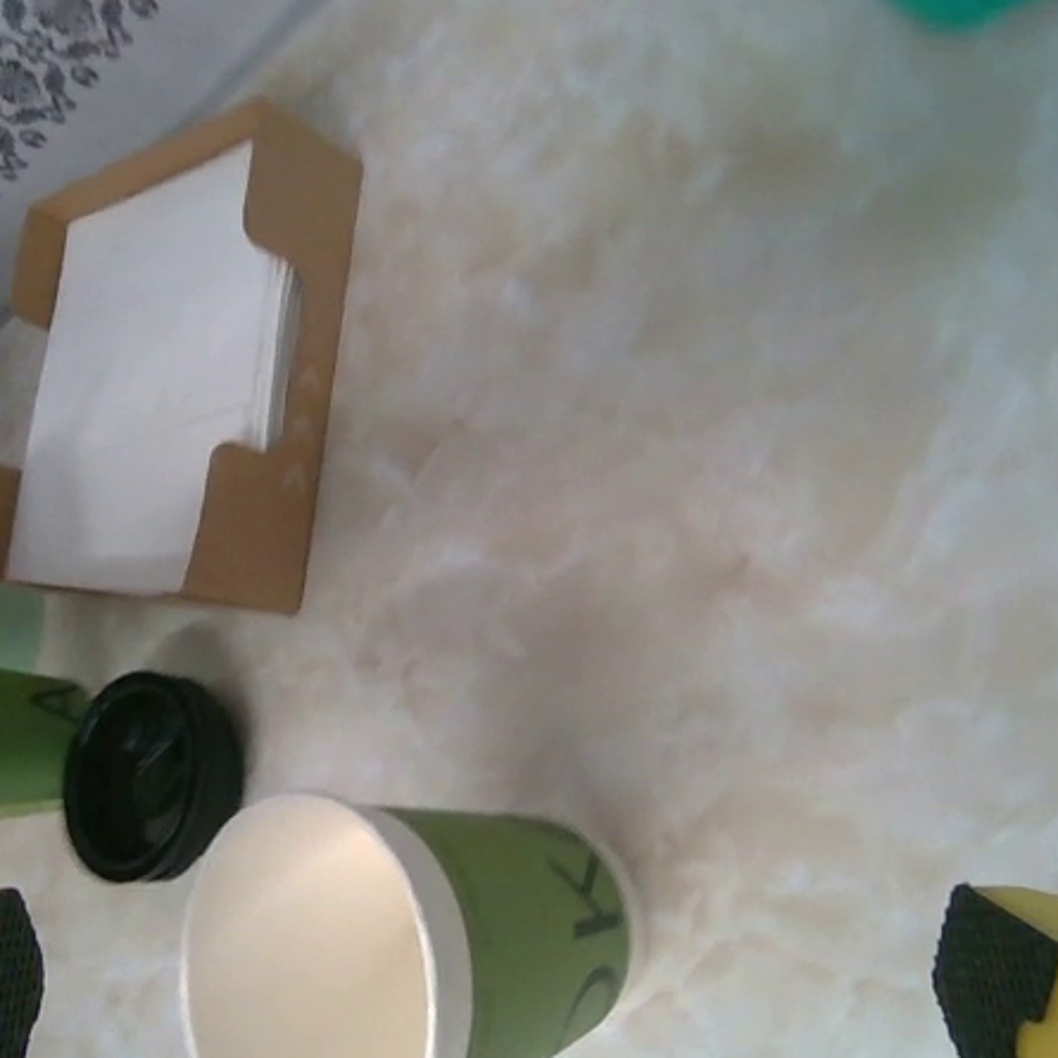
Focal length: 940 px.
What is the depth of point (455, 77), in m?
0.39
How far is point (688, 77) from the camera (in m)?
0.31
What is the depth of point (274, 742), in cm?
39.8
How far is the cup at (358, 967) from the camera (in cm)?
25.8
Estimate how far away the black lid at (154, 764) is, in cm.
39.2
